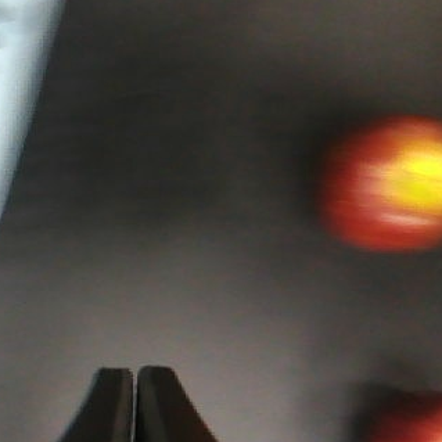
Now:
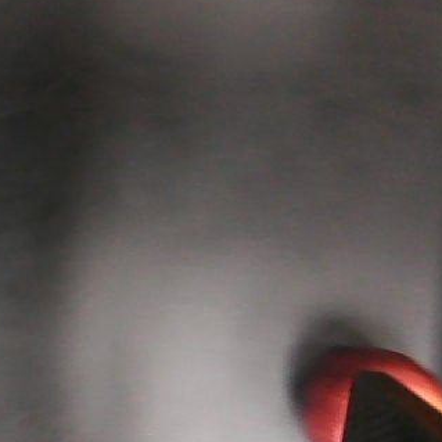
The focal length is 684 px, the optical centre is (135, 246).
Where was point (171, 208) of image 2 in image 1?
[264, 217]
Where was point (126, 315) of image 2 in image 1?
[200, 311]
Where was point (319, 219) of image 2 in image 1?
[403, 261]
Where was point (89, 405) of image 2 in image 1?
hidden
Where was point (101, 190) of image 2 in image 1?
[200, 184]
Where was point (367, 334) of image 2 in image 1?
[432, 385]
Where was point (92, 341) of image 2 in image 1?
[160, 330]
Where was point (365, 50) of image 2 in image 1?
out of view
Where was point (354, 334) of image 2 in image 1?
[419, 382]
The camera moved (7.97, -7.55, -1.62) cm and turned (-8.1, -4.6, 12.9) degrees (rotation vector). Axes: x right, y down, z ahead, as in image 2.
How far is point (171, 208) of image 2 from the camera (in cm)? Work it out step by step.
In image 1: (264, 217)
Lens distortion: small
Without the rotation = (264, 217) rotated by (8.1, 4.6, -12.9) degrees = (303, 82)
Disparity in x = 303 - 171 = 132 px
Pixels from centre = 303 - 135 = 168 px
Depth = (focal length * move right - pixels from centre * move ahead) / disparity = (684 * 7.97 - 168 * (-1.62)) / 132 = (5451.48 - (-272.16)) / 132 = 5723.64 / 132 = 43.4 cm
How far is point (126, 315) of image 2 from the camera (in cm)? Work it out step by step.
In image 1: (200, 311)
Lens distortion: small
Without the rotation = (200, 311) rotated by (8.1, 4.6, -12.9) degrees = (258, 193)
Disparity in x = 258 - 126 = 132 px
Pixels from centre = 258 - 135 = 123 px
Depth = (focal length * move right - pixels from centre * move ahead) / disparity = (684 * 7.97 - 123 * (-1.62)) / 132 = (5451.48 - (-199.26)) / 132 = 5650.74 / 132 = 42.8 cm
